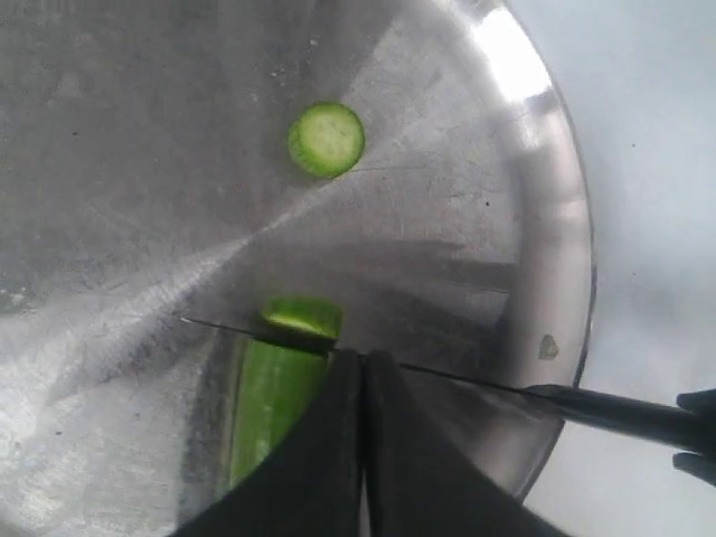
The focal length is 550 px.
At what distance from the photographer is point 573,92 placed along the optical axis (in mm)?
238

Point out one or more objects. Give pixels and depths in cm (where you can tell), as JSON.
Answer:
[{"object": "knife", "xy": [470, 384], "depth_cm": 19.3}, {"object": "vegetable", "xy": [270, 392]}, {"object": "plate", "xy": [559, 257], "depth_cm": 21.6}, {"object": "round slice", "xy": [327, 139], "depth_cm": 17.8}]

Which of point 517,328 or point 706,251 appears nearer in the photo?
point 517,328

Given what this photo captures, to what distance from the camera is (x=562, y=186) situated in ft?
0.713

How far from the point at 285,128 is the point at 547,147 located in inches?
4.10

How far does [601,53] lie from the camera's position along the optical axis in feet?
0.805

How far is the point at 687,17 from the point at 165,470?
29.5 centimetres

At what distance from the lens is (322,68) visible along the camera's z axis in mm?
190

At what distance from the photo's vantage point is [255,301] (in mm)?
172

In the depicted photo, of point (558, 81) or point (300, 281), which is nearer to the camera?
point (300, 281)

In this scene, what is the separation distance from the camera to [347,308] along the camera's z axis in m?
0.183

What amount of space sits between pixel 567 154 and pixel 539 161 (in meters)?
0.012

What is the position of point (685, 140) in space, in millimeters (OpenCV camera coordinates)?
(151, -47, 256)

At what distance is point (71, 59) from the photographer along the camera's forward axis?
0.532 feet

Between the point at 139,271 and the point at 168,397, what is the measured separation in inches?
1.48

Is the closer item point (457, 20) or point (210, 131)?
point (210, 131)

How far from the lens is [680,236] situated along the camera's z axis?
0.247 metres

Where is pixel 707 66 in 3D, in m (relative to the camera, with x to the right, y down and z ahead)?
(0.168, -0.085, 0.266)
